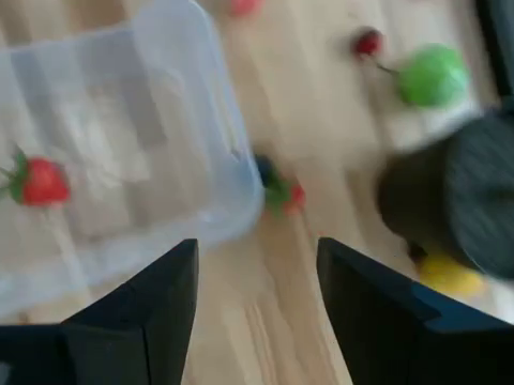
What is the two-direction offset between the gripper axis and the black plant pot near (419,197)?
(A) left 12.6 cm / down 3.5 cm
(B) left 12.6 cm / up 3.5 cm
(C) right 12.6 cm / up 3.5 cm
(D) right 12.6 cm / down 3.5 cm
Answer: (D) right 12.6 cm / down 3.5 cm
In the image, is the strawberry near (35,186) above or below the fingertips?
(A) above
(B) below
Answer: (A) above
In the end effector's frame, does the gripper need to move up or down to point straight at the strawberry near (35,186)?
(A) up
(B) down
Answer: (B) down
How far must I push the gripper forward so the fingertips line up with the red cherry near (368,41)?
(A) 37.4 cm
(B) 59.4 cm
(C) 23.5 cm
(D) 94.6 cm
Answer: (C) 23.5 cm
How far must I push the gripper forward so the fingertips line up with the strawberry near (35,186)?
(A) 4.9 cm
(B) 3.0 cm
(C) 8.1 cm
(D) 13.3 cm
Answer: (D) 13.3 cm
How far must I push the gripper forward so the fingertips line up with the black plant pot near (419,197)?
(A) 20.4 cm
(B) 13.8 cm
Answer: (B) 13.8 cm
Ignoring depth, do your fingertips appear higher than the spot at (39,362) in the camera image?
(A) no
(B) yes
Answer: (B) yes
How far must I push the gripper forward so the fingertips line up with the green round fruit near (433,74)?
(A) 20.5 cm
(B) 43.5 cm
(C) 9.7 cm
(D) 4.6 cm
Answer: (A) 20.5 cm
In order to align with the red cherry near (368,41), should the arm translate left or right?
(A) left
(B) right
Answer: (B) right
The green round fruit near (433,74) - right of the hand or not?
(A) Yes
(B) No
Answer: (A) Yes
